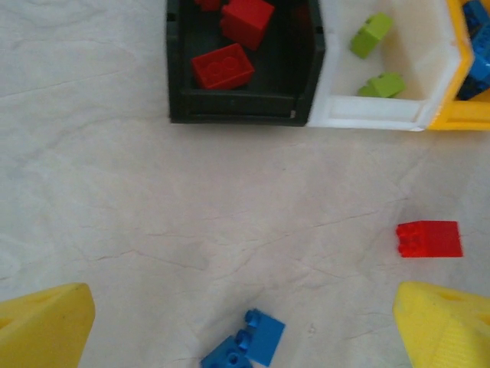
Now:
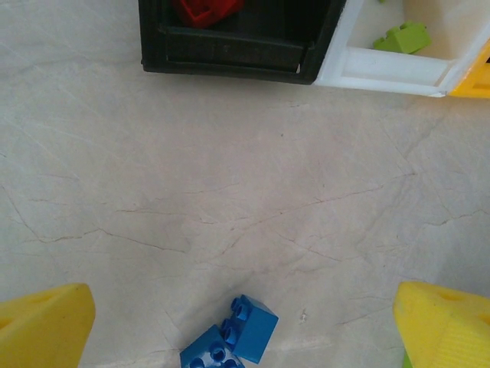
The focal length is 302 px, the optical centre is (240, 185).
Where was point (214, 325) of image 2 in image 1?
[230, 336]
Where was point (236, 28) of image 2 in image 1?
[242, 87]
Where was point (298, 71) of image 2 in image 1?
[291, 116]
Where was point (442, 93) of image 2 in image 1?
[421, 128]
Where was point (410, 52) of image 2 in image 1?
[388, 96]
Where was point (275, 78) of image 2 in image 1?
[274, 123]
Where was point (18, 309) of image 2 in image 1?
on the gripper
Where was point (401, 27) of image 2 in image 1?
[379, 77]
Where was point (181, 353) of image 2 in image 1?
[201, 361]
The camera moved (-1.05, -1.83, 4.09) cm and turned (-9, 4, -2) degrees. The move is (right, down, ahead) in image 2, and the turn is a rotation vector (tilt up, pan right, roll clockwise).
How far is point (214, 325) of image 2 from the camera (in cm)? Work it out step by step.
In image 1: (230, 336)
Lens distortion: small
Corrected for the turn = (230, 336) rotated by (9, -4, 2) degrees = (206, 280)
Disparity in y = 280 - 325 = -45 px
Pixels from centre = 280 - 185 = 95 px
Depth = (focal length * move down - pixels from centre * move ahead) / disparity = (302 * (-1.83) - 95 * 4.09) / (-45) = (-552.66 - 388.55) / (-45) = -941.21 / (-45) = 20.9 cm
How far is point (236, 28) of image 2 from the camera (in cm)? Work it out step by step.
In image 1: (242, 87)
Lens distortion: small
Corrected for the turn = (242, 87) rotated by (9, -4, 2) degrees = (225, 31)
Disparity in x = 225 - 236 = -11 px
Pixels from centre = 225 - 240 = -15 px
Depth = (focal length * move right - pixels from centre * move ahead) / disparity = (302 * (-1.05) - (-15) * 4.09) / (-11) = (-317.1 - (-61.35)) / (-11) = -255.75 / (-11) = 23.2 cm
